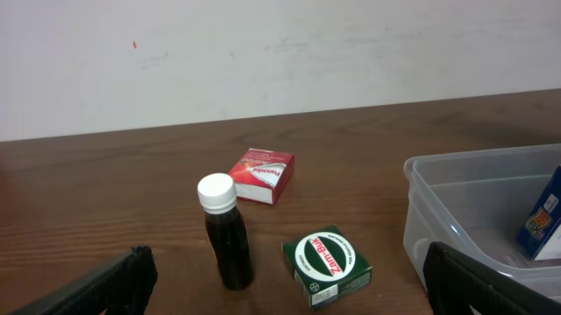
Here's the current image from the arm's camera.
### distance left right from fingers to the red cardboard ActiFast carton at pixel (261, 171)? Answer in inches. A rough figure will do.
1 inch to the left

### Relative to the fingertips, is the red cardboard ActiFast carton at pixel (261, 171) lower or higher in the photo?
higher

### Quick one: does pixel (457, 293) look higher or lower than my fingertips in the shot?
lower

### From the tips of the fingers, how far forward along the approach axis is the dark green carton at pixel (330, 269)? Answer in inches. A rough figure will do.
4 inches

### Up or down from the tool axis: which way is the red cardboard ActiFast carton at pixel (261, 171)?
down

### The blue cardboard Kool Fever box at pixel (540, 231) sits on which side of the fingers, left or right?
right

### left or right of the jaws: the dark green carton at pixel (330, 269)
right

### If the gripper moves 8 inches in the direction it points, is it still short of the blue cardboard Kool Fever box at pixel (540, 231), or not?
no

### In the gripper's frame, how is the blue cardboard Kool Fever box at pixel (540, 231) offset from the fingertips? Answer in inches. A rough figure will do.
9 inches right / 4 inches down / 5 inches forward

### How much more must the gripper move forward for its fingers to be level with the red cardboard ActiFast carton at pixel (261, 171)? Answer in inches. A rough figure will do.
10 inches

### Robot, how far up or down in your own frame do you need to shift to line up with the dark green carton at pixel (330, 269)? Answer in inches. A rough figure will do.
5 inches down

